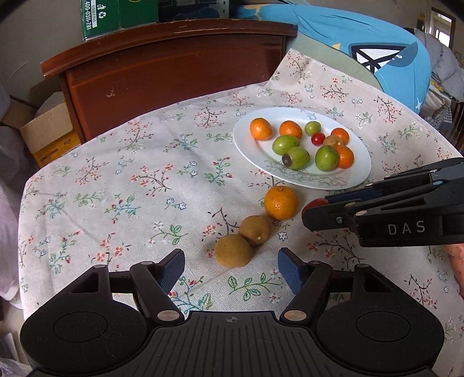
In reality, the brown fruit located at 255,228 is 2.8 centimeters wide.
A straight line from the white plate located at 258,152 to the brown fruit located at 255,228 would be 12.3 centimeters long.
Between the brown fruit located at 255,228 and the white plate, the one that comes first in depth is the brown fruit.
